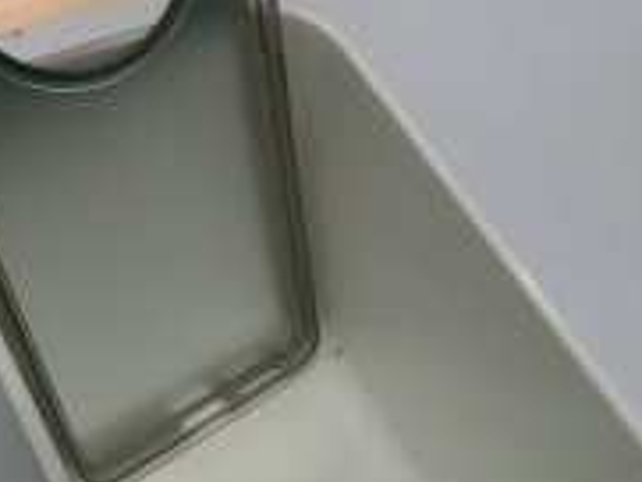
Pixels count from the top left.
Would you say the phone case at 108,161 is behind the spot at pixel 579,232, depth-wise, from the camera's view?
no
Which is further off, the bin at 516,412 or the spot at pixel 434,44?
the spot at pixel 434,44
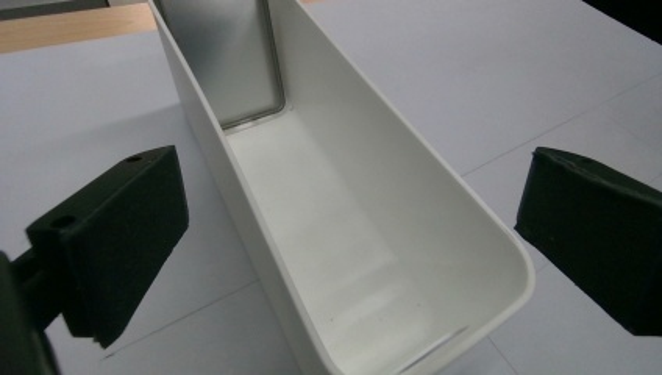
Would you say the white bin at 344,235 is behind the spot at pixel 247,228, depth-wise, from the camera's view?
yes
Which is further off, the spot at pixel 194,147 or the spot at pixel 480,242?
the spot at pixel 194,147
